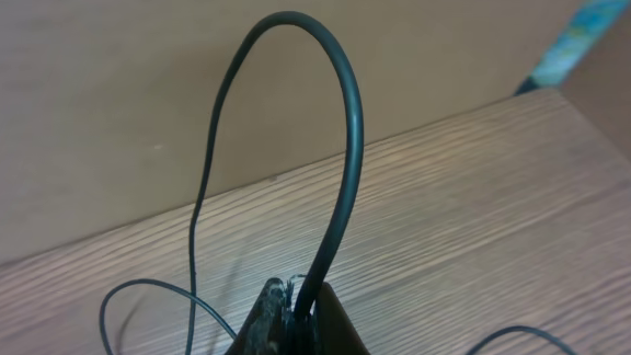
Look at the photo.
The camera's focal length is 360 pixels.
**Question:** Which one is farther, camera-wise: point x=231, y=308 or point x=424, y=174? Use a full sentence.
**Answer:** Between point x=231, y=308 and point x=424, y=174, the one lying at greater depth is point x=424, y=174.

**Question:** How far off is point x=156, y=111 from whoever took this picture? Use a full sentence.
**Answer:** Measured from the camera, point x=156, y=111 is 29.5 centimetres away.

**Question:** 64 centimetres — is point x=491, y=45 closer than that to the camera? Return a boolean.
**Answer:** true

